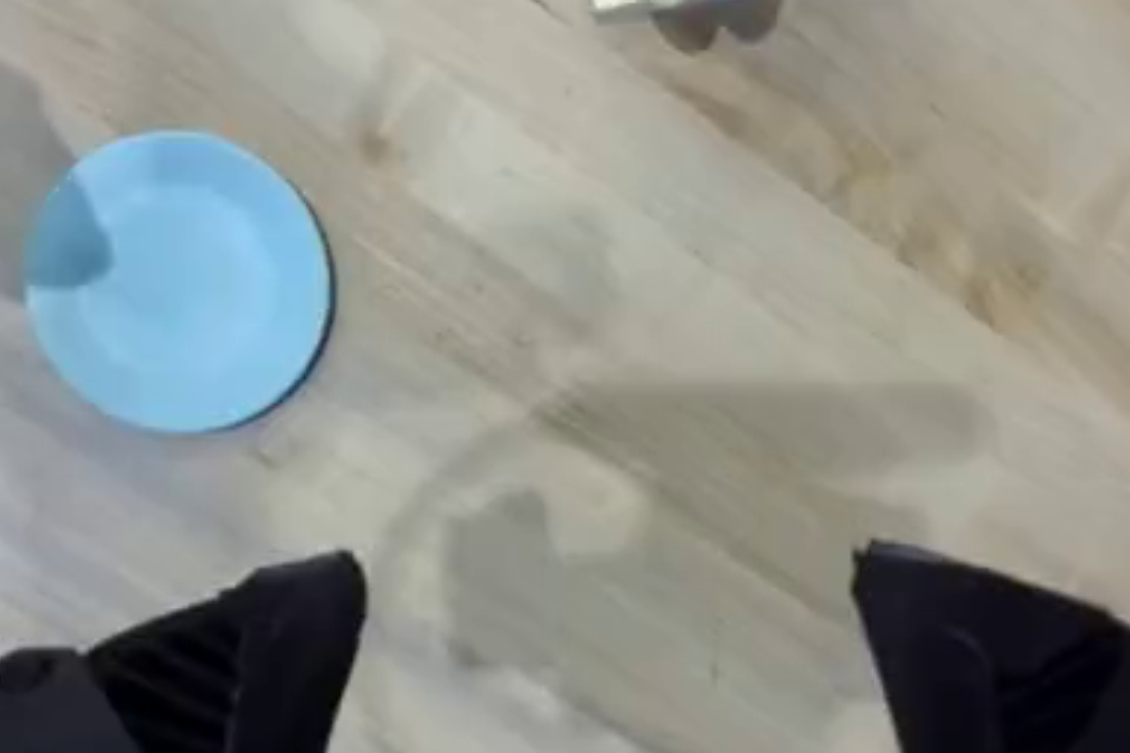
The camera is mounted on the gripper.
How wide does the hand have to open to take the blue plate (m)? That'd be about 0.118 m.
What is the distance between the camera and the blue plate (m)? Close to 0.418 m.
